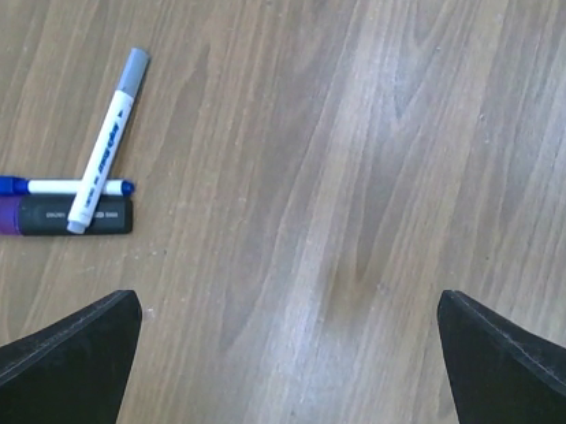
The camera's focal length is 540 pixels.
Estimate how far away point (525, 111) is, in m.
0.305
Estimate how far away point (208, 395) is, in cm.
33.4
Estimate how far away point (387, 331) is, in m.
0.316
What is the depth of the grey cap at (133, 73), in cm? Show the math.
True span ≈ 3.0 cm
Edge pixels: (126, 92), (142, 50)
Span in pixels = √((142 - 126)² + (92 - 50)²) = 45 px
Distance = focal length × true span / span in pixels = 540 × 3.0 / 45 = 36.0 cm
